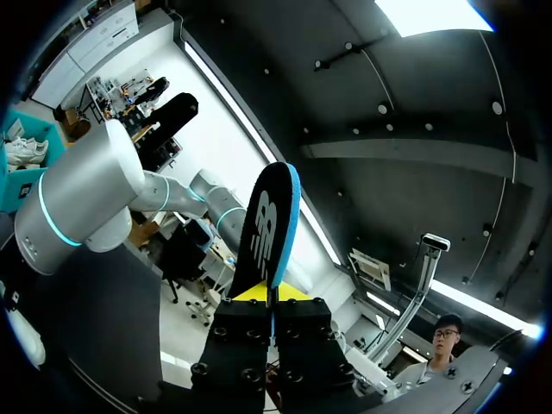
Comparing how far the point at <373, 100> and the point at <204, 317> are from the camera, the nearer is the point at <373, 100>.
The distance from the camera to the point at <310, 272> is 4.3 metres.
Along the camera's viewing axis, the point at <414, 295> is 2.8 metres out.
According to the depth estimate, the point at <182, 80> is 2.3 metres from the camera.
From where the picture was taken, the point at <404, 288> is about 3.0 metres away.
